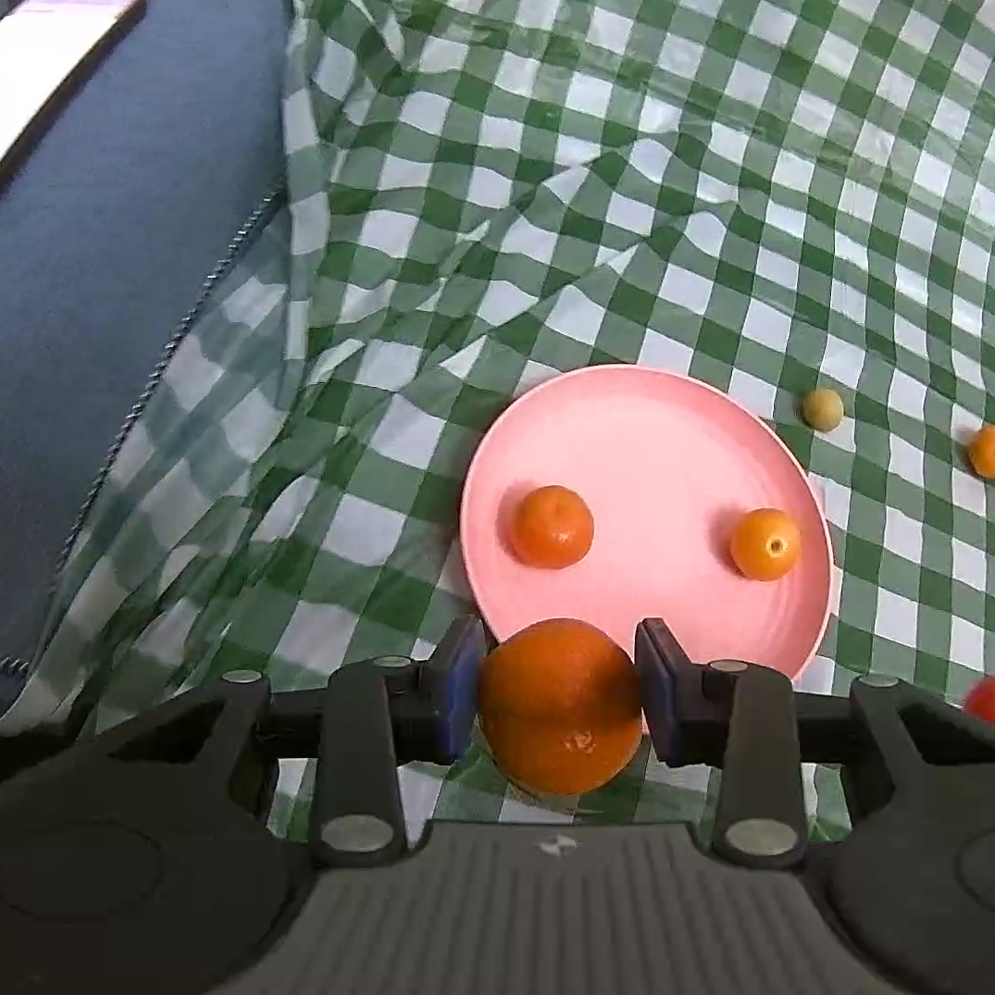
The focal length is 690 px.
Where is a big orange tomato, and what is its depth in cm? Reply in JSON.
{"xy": [768, 540], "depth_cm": 33.5}
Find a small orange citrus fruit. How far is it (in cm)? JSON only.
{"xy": [558, 694], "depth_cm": 12.5}
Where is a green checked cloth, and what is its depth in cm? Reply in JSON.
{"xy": [928, 134], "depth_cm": 48.8}
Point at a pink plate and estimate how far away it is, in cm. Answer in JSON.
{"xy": [665, 460], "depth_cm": 37.0}
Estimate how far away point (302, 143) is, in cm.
31.3
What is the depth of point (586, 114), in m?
0.479
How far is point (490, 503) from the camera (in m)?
0.327
